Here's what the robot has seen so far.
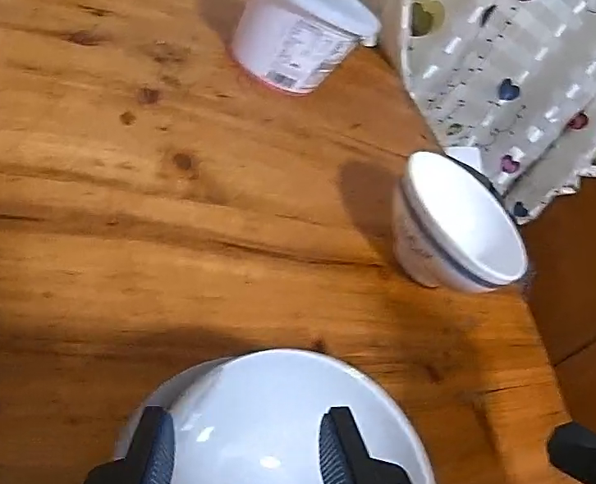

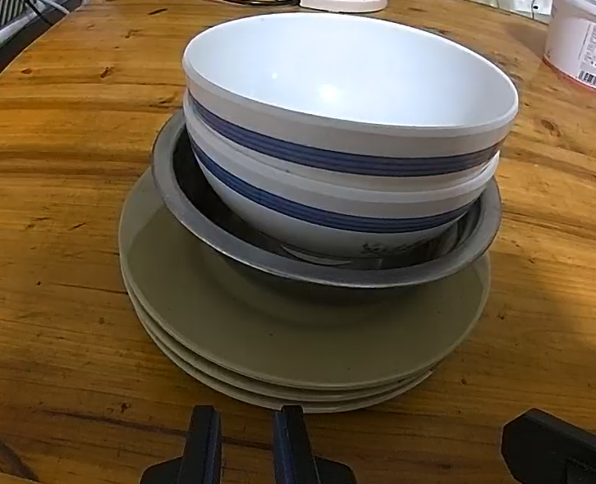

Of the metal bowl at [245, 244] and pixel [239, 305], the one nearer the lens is the metal bowl at [245, 244].
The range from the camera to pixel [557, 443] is 0.10 meters.
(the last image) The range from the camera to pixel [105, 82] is 0.34 meters.
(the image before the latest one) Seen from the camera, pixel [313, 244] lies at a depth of 0.32 meters.
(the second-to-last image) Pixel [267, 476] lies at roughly 0.14 meters from the camera.
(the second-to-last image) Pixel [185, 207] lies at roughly 0.28 meters from the camera.
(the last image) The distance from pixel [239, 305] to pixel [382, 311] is 0.05 meters.
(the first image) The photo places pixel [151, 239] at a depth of 0.26 meters.
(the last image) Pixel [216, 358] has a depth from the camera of 0.15 meters.
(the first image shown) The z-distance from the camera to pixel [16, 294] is 0.20 meters.
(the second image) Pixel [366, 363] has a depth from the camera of 0.16 meters.
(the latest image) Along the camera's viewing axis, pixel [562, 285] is 0.24 meters out.
